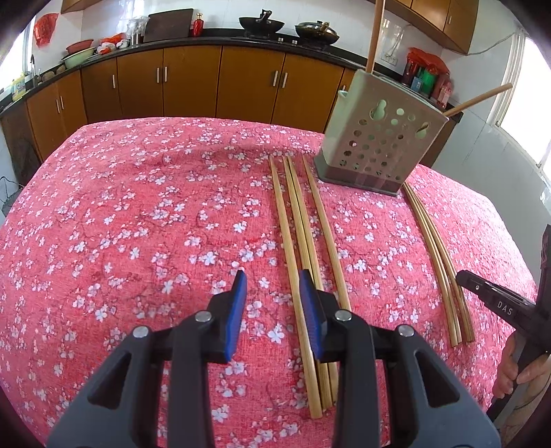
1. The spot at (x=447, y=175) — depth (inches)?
52.5 inches.
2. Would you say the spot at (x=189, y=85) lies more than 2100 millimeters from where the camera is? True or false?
False.
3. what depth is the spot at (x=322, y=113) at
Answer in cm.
123.3 centimeters.
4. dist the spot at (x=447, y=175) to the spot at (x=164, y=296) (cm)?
203.7 centimeters.
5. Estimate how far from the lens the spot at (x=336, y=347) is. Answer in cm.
6.5 centimeters.
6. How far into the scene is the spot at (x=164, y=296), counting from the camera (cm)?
12.5 centimeters.
